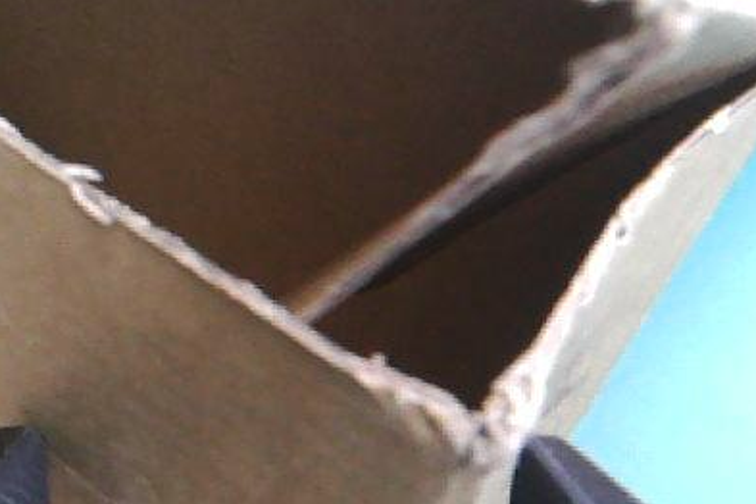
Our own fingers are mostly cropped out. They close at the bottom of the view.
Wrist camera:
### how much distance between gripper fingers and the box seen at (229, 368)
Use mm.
26 mm

